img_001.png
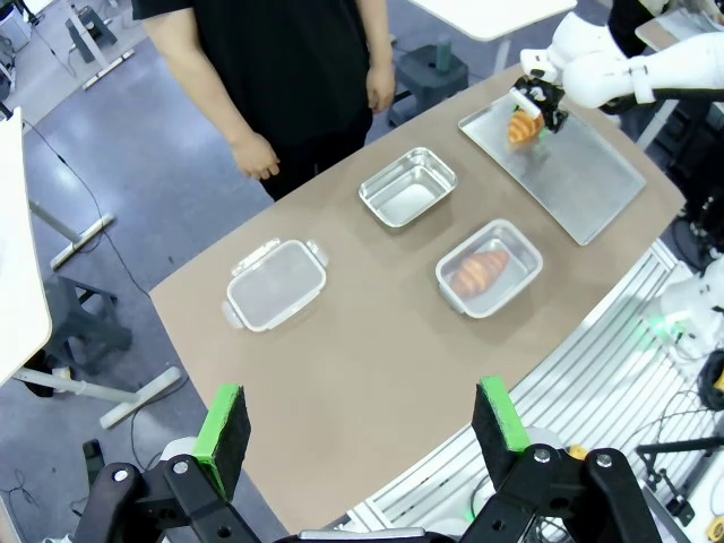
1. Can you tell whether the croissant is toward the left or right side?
right
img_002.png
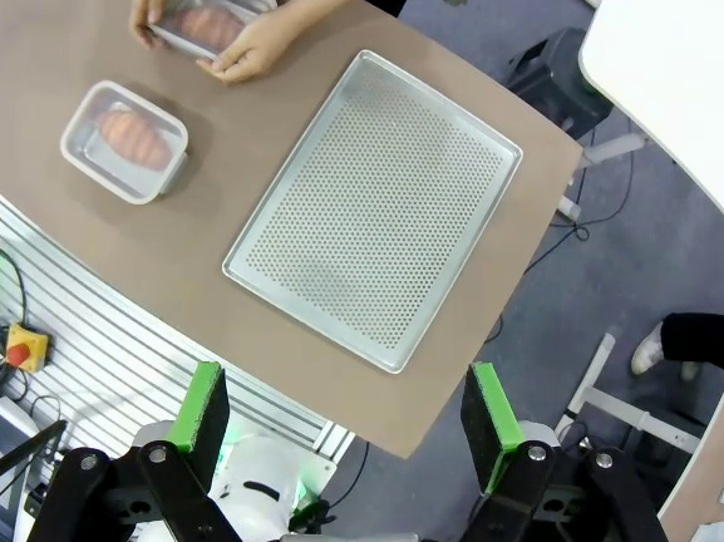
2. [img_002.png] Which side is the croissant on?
left
